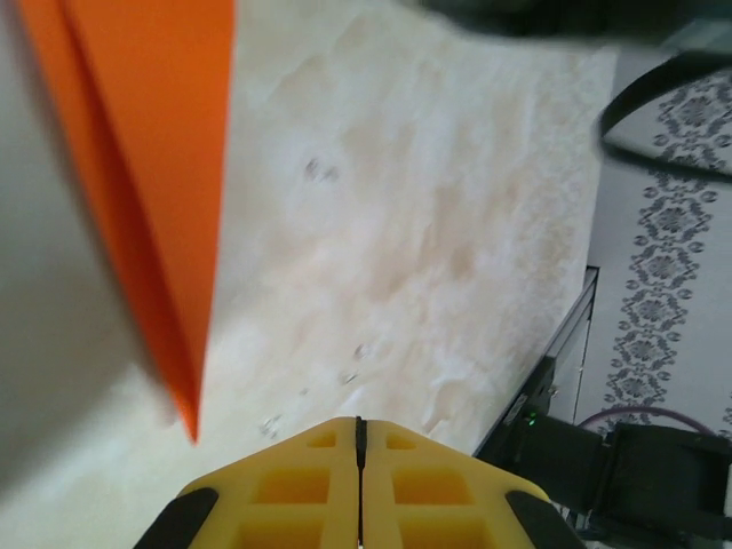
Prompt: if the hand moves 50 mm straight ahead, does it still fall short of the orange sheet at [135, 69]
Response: No

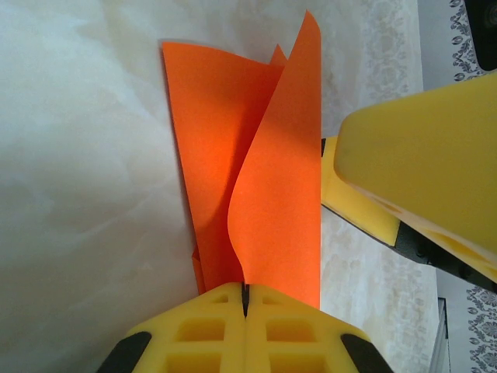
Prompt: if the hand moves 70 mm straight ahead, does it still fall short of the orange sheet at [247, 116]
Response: No

